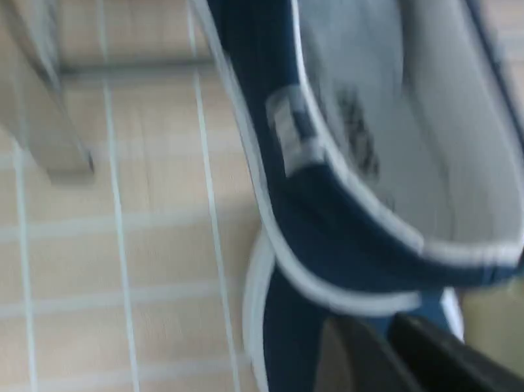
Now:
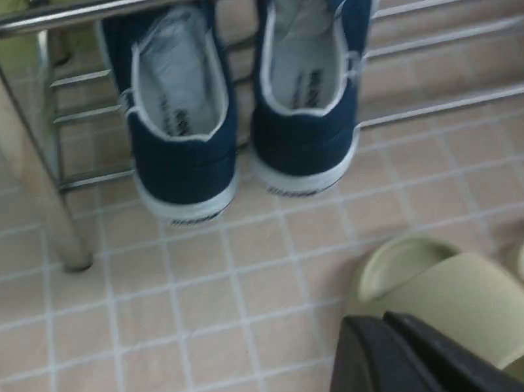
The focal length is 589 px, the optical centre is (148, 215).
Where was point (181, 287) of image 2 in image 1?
[227, 210]
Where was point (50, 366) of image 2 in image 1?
[25, 305]
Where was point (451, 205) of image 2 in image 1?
out of view
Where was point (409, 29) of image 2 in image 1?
out of view
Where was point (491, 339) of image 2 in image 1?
out of view
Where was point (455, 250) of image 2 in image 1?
out of view
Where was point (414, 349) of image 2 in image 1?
on the gripper
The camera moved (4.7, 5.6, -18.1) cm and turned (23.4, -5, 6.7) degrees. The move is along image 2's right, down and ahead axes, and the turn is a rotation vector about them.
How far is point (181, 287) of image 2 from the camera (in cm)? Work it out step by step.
Same point in image 1: (227, 210)
Lens distortion: small
With the camera's turn undone = (227, 210) rotated by (-23.4, 5, -6.7) degrees = (303, 452)
Shift in y = 452 - 287 = 165 px
Pixels from centre = 452 - 215 = 237 px
Depth = (focal length · move down - pixels from centre · move ahead) / shift = (589 · 5.6 - 237 · (-18.1)) / 165 = (3298.4 - (-4289.7)) / 165 = 7588.1 / 165 = 46.0 cm
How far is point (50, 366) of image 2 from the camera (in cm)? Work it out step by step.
Same point in image 1: (25, 305)
Lens distortion: small
With the camera's turn undone = (25, 305) rotated by (-23.4, 5, -6.7) degrees = (91, 594)
Shift in y = 594 - 366 = 228 px
Pixels from centre = 594 - 215 = 379 px
Depth = (focal length · move down - pixels from centre · move ahead) / shift = (589 · 5.6 - 379 · (-18.1)) / 228 = (3298.4 - (-6859.9)) / 228 = 10158.3 / 228 = 44.6 cm
